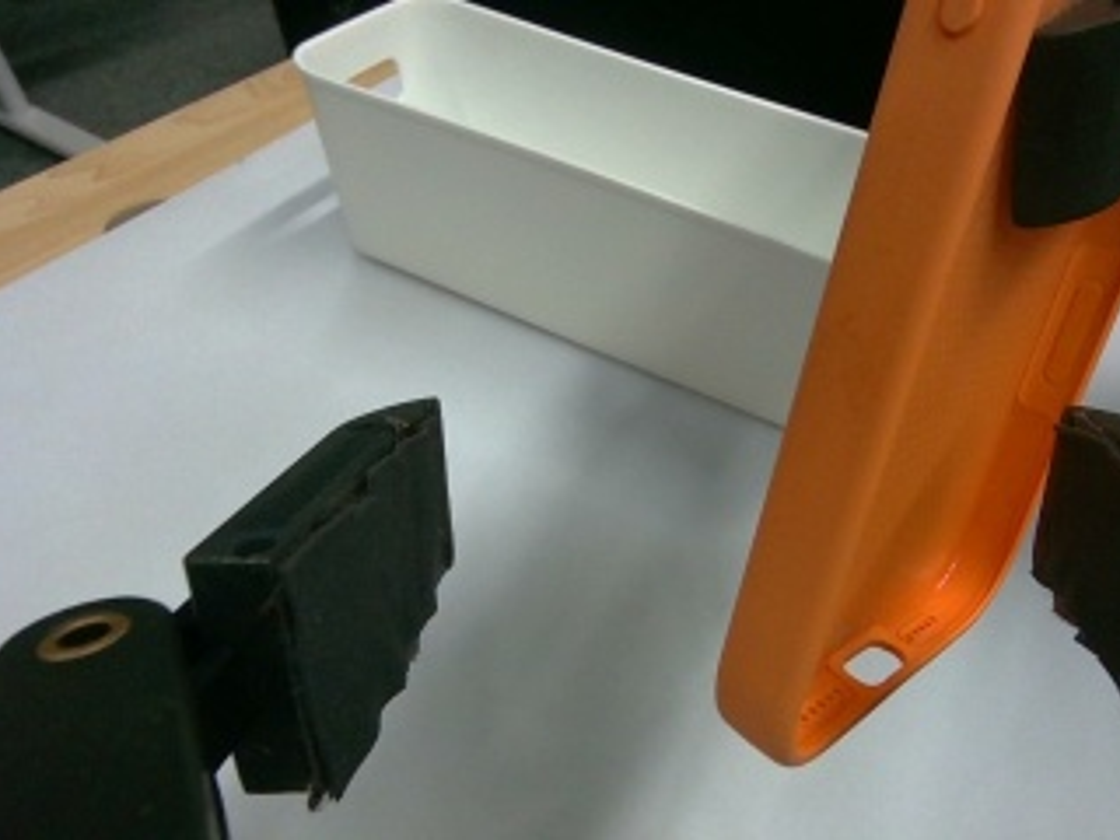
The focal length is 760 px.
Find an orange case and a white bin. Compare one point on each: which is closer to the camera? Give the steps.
Orange case: at (971, 302), depth ≈ 10.0 cm
White bin: at (596, 190), depth ≈ 27.9 cm
Comparison: 10.0 < 27.9
Closer: orange case
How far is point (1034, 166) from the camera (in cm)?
8.8
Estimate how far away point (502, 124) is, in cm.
38.6
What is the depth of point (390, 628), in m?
0.083
